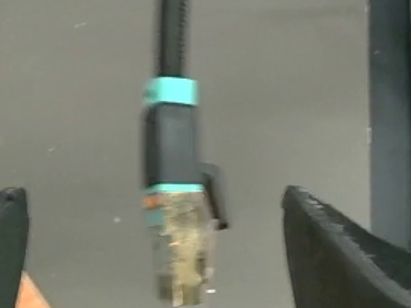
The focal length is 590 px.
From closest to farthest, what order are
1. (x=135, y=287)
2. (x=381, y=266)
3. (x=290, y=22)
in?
1. (x=381, y=266)
2. (x=135, y=287)
3. (x=290, y=22)

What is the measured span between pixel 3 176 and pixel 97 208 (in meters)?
0.084

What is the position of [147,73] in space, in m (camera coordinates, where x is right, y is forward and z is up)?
(-0.049, 0.486, 0.067)

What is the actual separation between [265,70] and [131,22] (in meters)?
0.119

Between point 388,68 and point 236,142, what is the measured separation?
0.450 ft

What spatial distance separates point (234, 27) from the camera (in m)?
0.491

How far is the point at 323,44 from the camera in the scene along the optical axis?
0.487 meters

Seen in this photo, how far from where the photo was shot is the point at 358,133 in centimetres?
47.3

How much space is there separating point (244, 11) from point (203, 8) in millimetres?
34

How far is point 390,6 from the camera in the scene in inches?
19.48

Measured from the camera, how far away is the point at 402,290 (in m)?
0.087

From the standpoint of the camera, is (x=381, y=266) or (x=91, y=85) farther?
(x=91, y=85)

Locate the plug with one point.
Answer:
(180, 249)

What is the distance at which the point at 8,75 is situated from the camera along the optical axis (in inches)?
19.22

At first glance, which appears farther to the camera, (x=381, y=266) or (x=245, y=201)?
(x=245, y=201)

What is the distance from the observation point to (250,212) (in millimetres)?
464

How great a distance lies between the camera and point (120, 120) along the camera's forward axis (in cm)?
47.9

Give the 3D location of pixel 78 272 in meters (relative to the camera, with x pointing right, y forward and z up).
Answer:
(-0.100, 0.458, -0.092)
